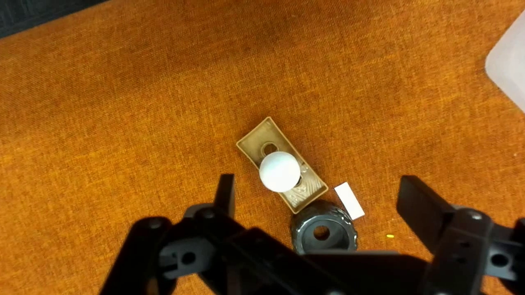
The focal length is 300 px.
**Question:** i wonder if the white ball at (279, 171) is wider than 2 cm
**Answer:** Yes.

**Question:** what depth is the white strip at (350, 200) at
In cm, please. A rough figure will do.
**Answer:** 30 cm or so.

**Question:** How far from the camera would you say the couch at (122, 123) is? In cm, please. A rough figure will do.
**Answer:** Around 29 cm.

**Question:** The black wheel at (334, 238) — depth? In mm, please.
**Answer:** Depth: 289 mm.

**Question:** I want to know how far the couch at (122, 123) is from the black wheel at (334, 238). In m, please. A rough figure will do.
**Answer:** About 0.23 m.

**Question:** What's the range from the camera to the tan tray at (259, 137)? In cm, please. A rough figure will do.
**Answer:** It's 29 cm away.

